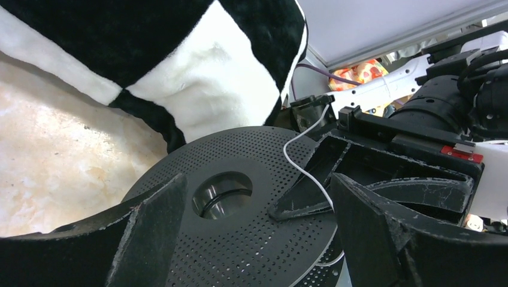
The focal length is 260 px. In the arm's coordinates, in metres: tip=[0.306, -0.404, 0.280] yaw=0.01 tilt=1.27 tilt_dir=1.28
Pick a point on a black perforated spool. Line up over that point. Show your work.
Black perforated spool: pixel (238, 250)
Going straight down, the gripper lands at: (113, 198)
Error right in the picture ≈ 0.018 m
Error up in the picture ≈ -0.044 m
Picture right, in the arm's axes = (cos(yaw), sin(yaw)) = (cos(0.01), sin(0.01)) = (1.000, 0.010)
Picture up, in the arm's axes = (-sin(yaw), cos(yaw)) = (-0.010, 1.000)
Move = error right · picture right + error up · picture up = 0.018 · (1.000, 0.010) + (-0.044) · (-0.010, 1.000) = (0.018, -0.044) m
New position = tip + move = (0.306, -0.404) + (0.018, -0.044) = (0.324, -0.448) m
Length of the move = √(0.018² + (-0.044)²) = 0.048 m
Lined up before the move (within 0.02 m)? 0.048 ≥ 0.02, so no
